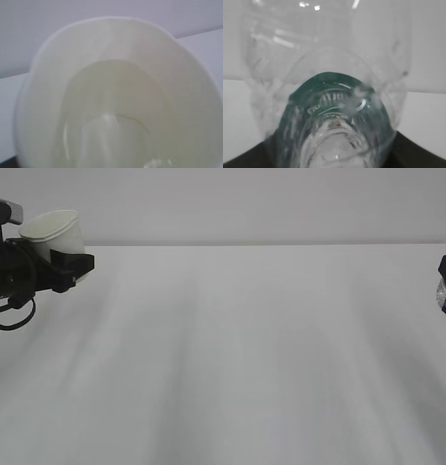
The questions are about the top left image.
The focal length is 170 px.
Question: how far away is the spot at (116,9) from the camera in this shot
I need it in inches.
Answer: 13.6

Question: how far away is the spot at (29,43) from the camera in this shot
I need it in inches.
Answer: 12.9

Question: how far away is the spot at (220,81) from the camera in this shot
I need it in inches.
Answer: 14.6

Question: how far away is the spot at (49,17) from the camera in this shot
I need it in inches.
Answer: 11.9

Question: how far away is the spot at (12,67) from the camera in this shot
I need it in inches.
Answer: 14.0

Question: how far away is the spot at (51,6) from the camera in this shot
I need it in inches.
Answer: 11.3

